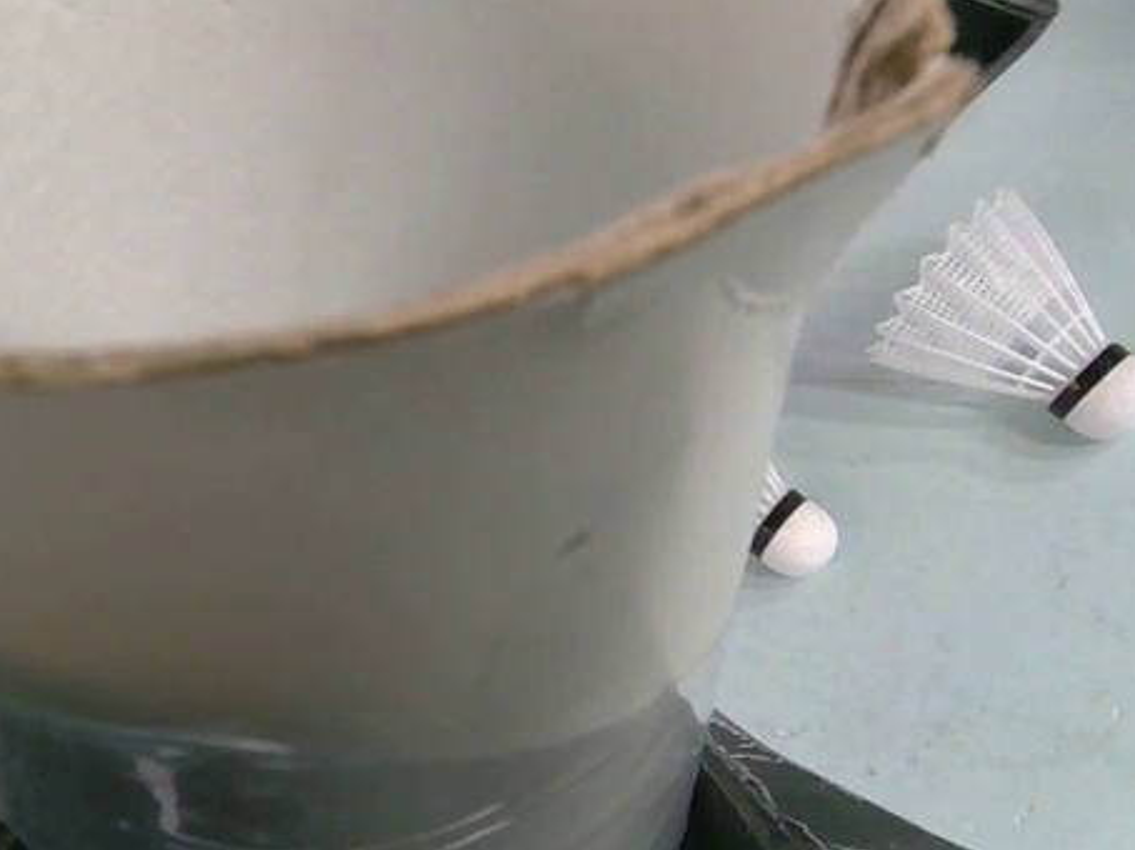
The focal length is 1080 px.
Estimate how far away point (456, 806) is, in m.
0.08
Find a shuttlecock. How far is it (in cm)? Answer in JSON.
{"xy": [796, 528], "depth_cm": 35.9}
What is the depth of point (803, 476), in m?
0.39
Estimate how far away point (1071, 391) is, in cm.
32.6
